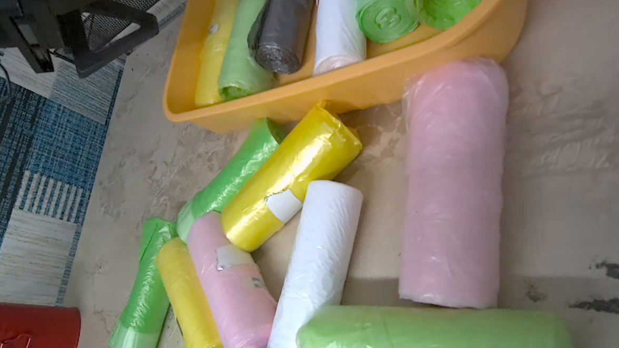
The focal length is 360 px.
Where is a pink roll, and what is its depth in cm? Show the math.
Location: (459, 96)
Edge pixels: (450, 306), (457, 62)
Size in the image = √((457 − 450)² + (306 − 62)²) = 244 px
Actual size ≈ 13.0 cm
Distance from the camera = focal length × actual size ÷ size in the image = 360 × 13.0 ÷ 244 = 19.2 cm
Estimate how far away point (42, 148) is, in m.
0.70
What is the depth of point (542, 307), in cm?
19.4
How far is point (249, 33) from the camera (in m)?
0.35
